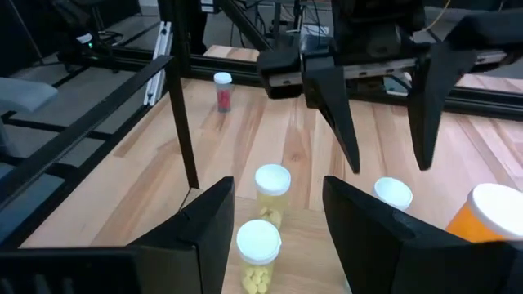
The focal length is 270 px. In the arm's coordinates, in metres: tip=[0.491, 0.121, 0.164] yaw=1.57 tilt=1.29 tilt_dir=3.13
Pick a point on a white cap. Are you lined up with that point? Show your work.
White cap: at (258, 240)
Spot straight below the gripper: below the picture
Offset right in the picture: about -0.009 m
Offset up in the picture: about 0.015 m
Picture right, in the arm's axes = (cos(yaw), sin(yaw)) = (cos(1.57), sin(1.57)) = (0.001, 1.000)
Picture up, in the arm's axes = (-sin(yaw), cos(yaw)) = (-1.000, 0.001)
Move = offset right * picture right + offset up * picture up = -0.009 * (0.001, 1.000) + 0.015 * (-1.000, 0.001) = (-0.015, -0.009) m
New position = tip + move = (0.491, 0.121) + (-0.015, -0.009) = (0.476, 0.112) m
Distance to move = sqrt((-0.015)^2 + (-0.009)^2) = 0.017 m
Lined up (within 0.02 m)? 0.017 < 0.02, so yes
